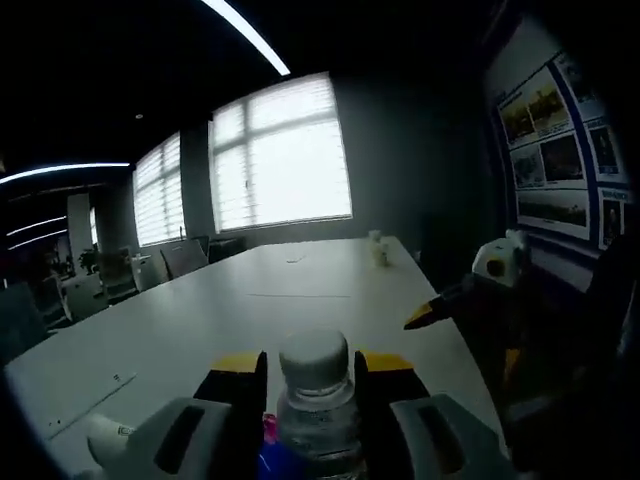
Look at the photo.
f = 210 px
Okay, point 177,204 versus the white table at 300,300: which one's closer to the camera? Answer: white table at 300,300
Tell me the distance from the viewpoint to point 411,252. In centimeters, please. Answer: 195.5
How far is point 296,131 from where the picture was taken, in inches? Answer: 82.2
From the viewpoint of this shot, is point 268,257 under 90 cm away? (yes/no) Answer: no
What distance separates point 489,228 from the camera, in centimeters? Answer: 157.6
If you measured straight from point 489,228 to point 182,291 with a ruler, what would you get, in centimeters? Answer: 246.8
